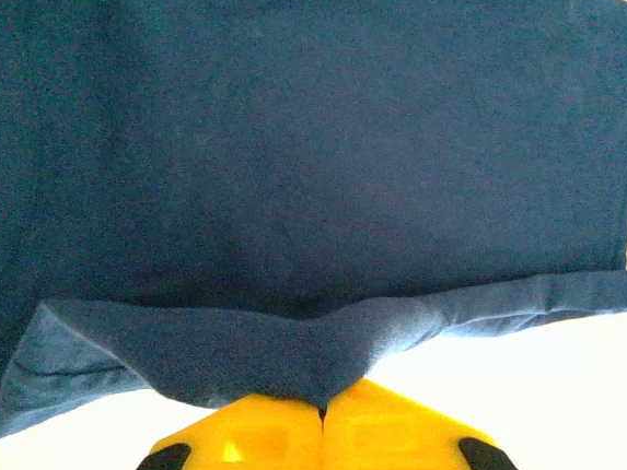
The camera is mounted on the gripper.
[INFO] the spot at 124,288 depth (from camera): 22.5 cm
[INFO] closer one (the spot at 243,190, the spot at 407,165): the spot at 243,190
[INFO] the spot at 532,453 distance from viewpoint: 45.5 cm
